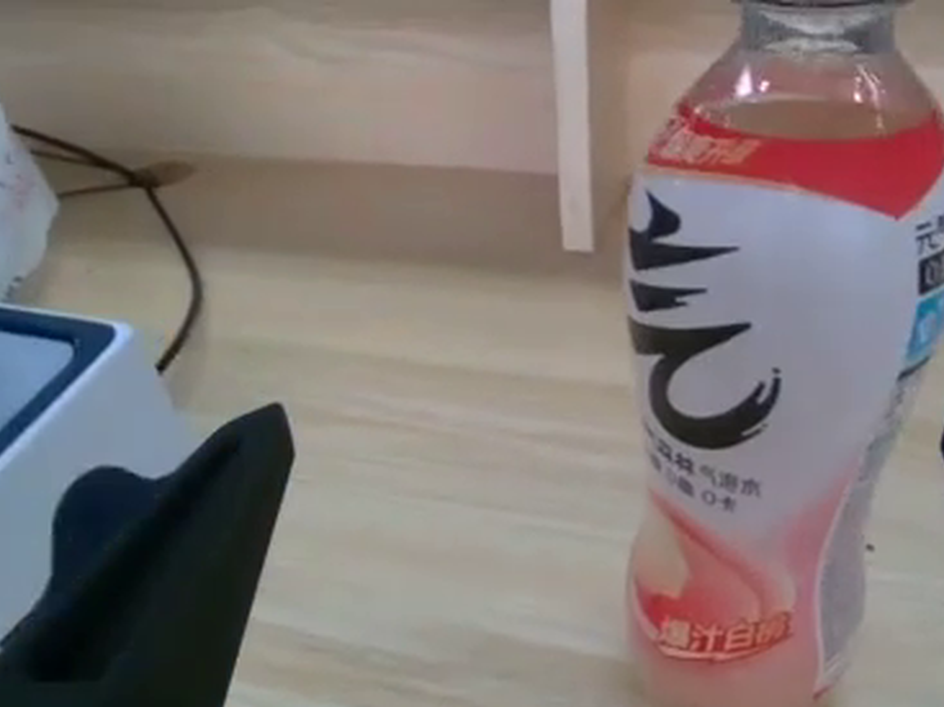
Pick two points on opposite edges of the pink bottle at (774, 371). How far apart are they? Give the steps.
Physical size ≈ 5.5 cm
Endpoints: (636, 371), (922, 371)
Size in pixels = 922 − 636 = 286 px
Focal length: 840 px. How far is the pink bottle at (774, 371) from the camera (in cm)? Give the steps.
Distance = focal length × physical size / size in pixels = 840 × 5.5 / 286 = 16.2 cm
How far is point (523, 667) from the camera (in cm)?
27.4
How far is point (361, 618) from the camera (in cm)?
29.3
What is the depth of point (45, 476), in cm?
28.3
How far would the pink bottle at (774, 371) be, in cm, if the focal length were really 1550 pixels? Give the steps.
Distance = focal length × physical size / size in pixels = 1550 × 5.5 / 286 = 29.8 cm
